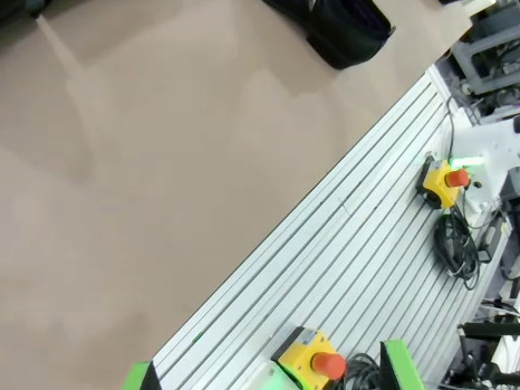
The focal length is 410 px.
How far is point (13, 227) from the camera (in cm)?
31.9
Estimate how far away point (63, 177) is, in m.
0.345
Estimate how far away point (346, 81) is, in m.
0.546
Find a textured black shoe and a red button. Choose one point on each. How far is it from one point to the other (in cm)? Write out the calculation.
Textured black shoe: at (330, 5), depth: about 44.6 cm
Red button: at (330, 365), depth: about 55.9 cm
Difference in the image plane: about 47.7 cm
Depth difference = 55.9 - 44.6 = 11.3 cm
Total distance = sqrt(difference in the image plane^2 + depth difference^2) = sqrt(47.7^2 + 11.3^2) = 49.0 cm
